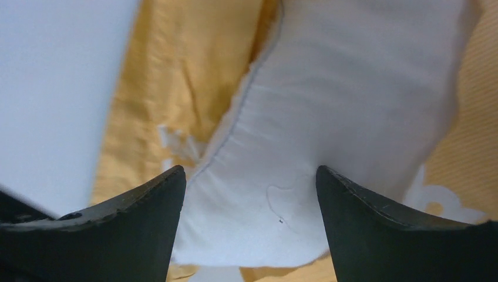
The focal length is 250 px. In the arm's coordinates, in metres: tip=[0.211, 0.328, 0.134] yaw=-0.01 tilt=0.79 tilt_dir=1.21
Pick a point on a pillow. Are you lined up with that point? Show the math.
Pillow: pixel (345, 101)
Where the gripper would land if lowered vertically: (246, 169)
Offset right in the image ≈ 0.047 m
Offset up in the image ≈ 0.040 m
Image right, in the arm's axes = (cos(yaw), sin(yaw)) = (cos(-0.01), sin(-0.01)) = (1.000, -0.010)
Image up, in the arm's axes = (-sin(yaw), cos(yaw)) = (0.010, 1.000)
Move = offset right · image right + offset up · image up = 0.047 · (1.000, -0.010) + 0.040 · (0.010, 1.000) = (0.047, 0.040) m
Goal = tip + move = (0.211, 0.328) + (0.047, 0.040) = (0.258, 0.368) m
Distance to move = √(0.047² + 0.040²) = 0.062 m
Lined up (within 0.02 m)? 0.062 ≥ 0.02, so no
